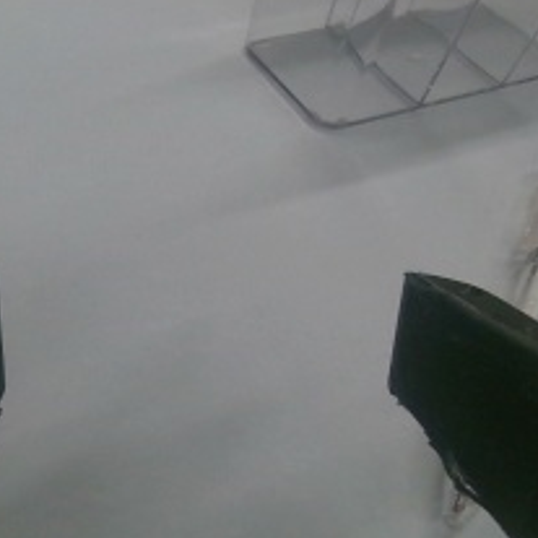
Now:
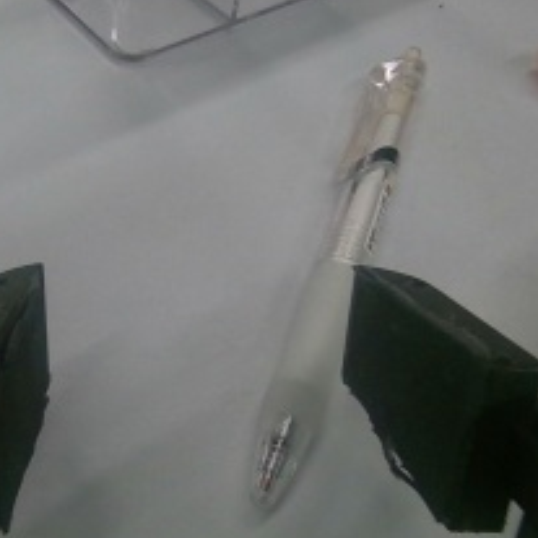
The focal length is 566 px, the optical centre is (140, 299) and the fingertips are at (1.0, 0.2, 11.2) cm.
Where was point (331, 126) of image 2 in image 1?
[508, 211]
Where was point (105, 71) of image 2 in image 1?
[303, 135]
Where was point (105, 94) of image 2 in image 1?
[300, 155]
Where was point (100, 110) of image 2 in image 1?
[293, 169]
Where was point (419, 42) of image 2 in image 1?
out of view
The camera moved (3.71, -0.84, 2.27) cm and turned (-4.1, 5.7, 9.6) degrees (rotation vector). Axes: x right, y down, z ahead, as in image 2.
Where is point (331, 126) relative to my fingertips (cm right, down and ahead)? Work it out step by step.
In image 1: (508, 211)
Lens distortion: small
With the camera's turn undone = (508, 211) rotated by (4.1, -5.7, -9.6) degrees = (416, 122)
Disparity in x = 416 - 331 = 85 px
Pixels from centre = 416 - 140 = 276 px
Depth = (focal length * move right - pixels from centre * move ahead) / disparity = (566 * 3.71 - 276 * 2.27) / 85 = (2099.86 - 626.52) / 85 = 1473.34 / 85 = 17.3 cm
Right of the camera = (x - centre x) * depth / focal length = (331 - 140) * 17.3 / 566 = 5.8 cm
Down from the camera = (y - centre y) * depth / focal length = (126 - 299) * 17.3 / 566 = -5.3 cm
From the fingertips = (right, down, depth) - fingertips = (5.8, -5.3, 17.3) - (1.0, 0.2, 11.2) = (4.8, -5.5, 6.1) cm
Between the fingers? no
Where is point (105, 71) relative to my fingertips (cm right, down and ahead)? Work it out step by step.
In image 1: (303, 135)
Lens distortion: small
With the camera's turn undone = (303, 135) rotated by (4.1, -5.7, -9.6) degrees = (214, 74)
Disparity in x = 214 - 105 = 109 px
Pixels from centre = 214 - 140 = 74 px
Depth = (focal length * move right - pixels from centre * move ahead) / disparity = (566 * 3.71 - 74 * 2.27) / 109 = (2099.86 - 167.98) / 109 = 1931.88 / 109 = 17.7 cm
Right of the camera = (x - centre x) * depth / focal length = (105 - 140) * 17.7 / 566 = -1.1 cm
Down from the camera = (y - centre y) * depth / focal length = (71 - 299) * 17.7 / 566 = -7.1 cm
From the fingertips = (right, down, depth) - fingertips = (-1.1, -7.1, 17.7) - (1.0, 0.2, 11.2) = (-2.1, -7.3, 6.5) cm
Between the fingers? no
